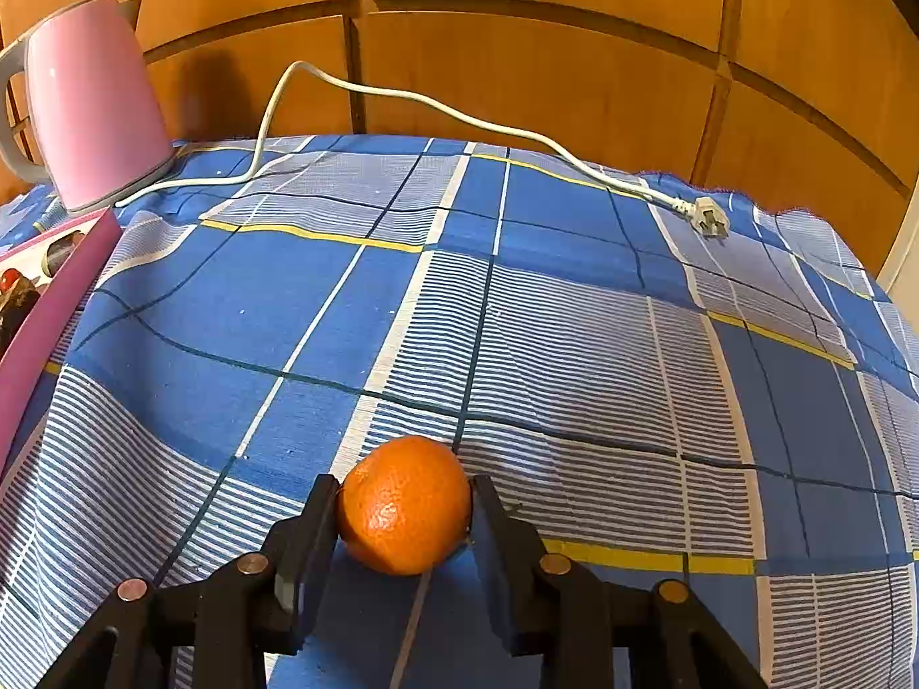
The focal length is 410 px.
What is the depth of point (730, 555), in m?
0.107
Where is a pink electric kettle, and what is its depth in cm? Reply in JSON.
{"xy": [116, 120], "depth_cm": 26.7}
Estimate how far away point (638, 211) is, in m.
0.279
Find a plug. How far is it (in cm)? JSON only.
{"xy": [709, 219], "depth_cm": 25.4}
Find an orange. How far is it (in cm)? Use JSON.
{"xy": [405, 499], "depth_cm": 10.1}
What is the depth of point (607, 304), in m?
0.201
